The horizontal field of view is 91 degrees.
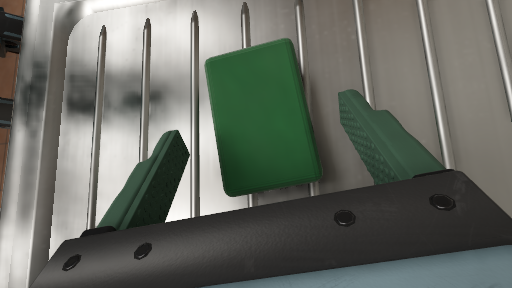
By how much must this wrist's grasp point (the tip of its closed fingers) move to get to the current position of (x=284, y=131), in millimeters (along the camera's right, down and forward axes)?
(17, 3, 7)

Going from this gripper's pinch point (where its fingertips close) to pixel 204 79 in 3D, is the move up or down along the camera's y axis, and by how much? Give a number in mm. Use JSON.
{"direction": "up", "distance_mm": 43}

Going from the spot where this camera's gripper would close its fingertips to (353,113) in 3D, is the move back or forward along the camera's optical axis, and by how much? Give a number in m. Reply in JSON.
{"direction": "back", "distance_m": 0.034}

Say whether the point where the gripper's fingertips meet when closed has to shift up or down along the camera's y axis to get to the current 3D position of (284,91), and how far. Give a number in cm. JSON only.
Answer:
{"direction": "up", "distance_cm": 2.3}

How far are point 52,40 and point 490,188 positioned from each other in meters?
0.371

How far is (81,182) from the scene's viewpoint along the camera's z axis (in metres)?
0.215

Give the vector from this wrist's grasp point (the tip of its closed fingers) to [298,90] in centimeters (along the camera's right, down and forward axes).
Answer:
(2.6, -2.3, 1.1)

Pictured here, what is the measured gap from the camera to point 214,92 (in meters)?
0.172

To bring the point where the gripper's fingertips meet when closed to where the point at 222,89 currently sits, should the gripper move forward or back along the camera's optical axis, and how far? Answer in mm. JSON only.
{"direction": "forward", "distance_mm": 19}

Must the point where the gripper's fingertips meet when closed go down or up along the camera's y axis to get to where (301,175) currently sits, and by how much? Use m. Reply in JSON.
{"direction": "down", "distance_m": 0.030}

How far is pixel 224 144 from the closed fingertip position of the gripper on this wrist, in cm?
2.8

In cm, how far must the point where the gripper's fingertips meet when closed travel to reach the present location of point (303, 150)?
3.2

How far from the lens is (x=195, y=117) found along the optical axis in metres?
0.204

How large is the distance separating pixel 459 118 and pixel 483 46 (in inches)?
2.17

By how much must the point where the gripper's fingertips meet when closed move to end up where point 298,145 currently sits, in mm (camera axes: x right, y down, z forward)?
(25, 12, 5)

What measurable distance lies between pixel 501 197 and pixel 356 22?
0.154 metres

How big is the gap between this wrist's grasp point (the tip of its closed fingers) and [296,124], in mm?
25

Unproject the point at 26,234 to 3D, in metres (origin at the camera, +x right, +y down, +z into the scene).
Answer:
(-0.189, 0.075, 0.209)

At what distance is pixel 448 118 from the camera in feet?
0.572

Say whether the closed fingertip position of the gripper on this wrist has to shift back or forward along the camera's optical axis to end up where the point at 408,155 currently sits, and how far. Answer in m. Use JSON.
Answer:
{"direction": "back", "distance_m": 0.067}
